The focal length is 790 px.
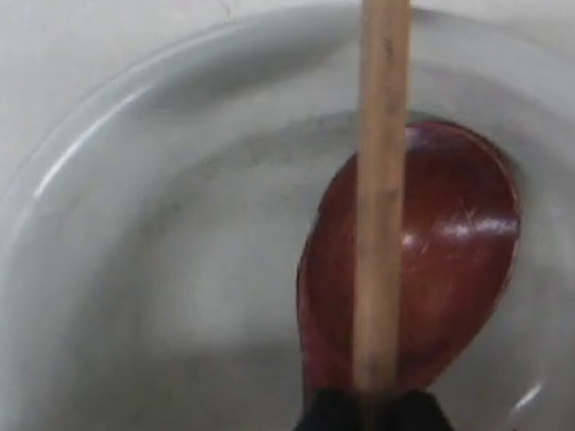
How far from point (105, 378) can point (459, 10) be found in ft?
0.331

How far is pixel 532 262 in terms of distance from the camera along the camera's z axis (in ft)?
0.537

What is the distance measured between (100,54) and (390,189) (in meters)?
0.083

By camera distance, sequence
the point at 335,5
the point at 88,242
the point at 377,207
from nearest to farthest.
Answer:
the point at 377,207, the point at 88,242, the point at 335,5

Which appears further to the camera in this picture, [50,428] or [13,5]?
[13,5]

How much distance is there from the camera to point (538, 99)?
0.386ft

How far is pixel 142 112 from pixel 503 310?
0.090 meters

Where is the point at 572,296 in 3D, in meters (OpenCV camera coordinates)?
(0.059, 0.017, 0.162)

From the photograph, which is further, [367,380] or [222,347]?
[222,347]

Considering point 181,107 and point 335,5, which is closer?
point 181,107

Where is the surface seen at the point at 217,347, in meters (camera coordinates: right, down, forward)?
(-0.016, 0.030, 0.179)

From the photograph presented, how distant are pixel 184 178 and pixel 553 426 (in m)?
0.094

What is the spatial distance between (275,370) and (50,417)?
0.175 ft

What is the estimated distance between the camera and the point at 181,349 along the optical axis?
0.578 feet

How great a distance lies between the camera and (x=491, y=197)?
0.484ft

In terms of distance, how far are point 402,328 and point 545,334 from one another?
3.9 cm

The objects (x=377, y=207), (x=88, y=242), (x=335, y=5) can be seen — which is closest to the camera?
(x=377, y=207)

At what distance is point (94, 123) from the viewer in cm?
12.0

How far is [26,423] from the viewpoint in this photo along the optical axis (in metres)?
0.138

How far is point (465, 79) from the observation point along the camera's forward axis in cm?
12.4

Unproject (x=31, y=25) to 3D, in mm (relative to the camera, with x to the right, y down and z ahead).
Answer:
(-52, -39, 170)

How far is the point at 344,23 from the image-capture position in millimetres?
120

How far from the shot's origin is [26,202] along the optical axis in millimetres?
124
